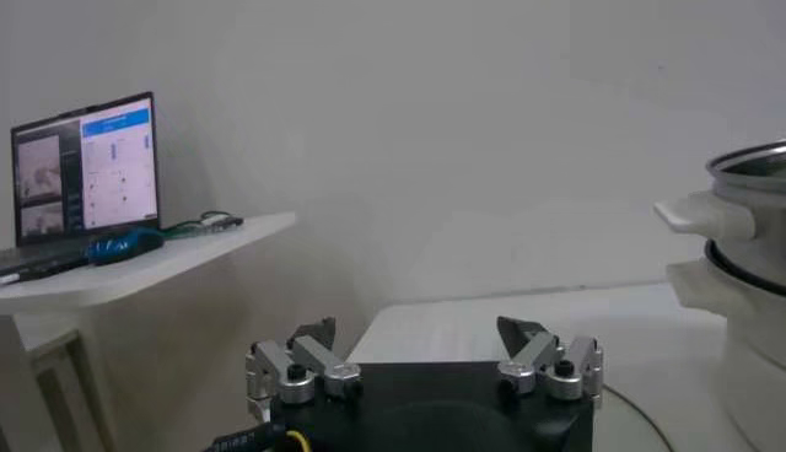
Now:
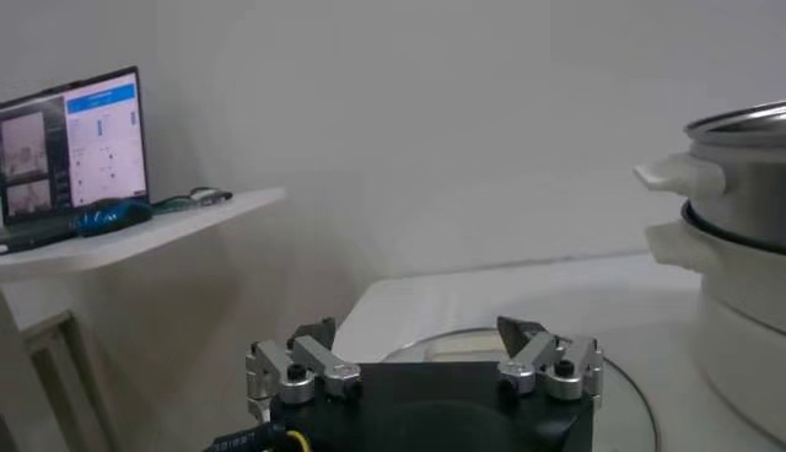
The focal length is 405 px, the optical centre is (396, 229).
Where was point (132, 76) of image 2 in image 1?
[146, 101]
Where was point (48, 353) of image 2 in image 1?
[54, 374]
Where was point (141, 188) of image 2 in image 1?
[153, 212]
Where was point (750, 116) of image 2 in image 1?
[774, 150]
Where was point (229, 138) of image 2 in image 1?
[240, 161]
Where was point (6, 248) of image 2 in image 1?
[18, 276]
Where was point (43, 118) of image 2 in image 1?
[59, 141]
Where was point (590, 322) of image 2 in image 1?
[607, 357]
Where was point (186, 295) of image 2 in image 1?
[193, 317]
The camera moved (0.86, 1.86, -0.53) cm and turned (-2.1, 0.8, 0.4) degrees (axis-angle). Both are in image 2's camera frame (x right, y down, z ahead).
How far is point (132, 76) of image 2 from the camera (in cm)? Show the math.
Same point in image 1: (146, 101)
Lens distortion: small
Without the rotation = (146, 101) rotated by (2.1, -0.8, -0.4) degrees = (134, 85)
Parallax in y = 85 - 76 = 9 px, too small to triangulate
Estimated depth ≈ 71.6 cm
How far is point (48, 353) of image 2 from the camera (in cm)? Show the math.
Same point in image 1: (54, 374)
Lens distortion: small
Without the rotation = (54, 374) rotated by (2.1, -0.8, -0.4) degrees = (50, 361)
Parallax in y = 361 - 353 = 8 px, too small to triangulate
Estimated depth ≈ 98.5 cm
